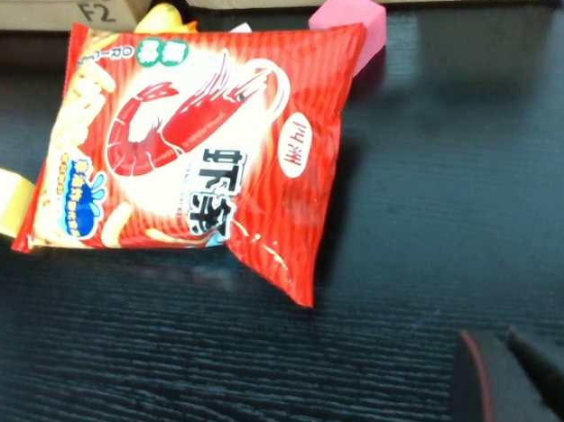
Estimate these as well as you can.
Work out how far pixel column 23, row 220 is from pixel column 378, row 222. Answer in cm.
~23.4 cm.

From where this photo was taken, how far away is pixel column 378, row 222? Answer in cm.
~33.7 cm.

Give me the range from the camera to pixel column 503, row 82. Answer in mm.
~361 mm.

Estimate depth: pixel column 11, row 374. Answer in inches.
~13.5 in.

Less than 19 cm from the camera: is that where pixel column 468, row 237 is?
No.

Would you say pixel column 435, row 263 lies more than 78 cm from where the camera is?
No.

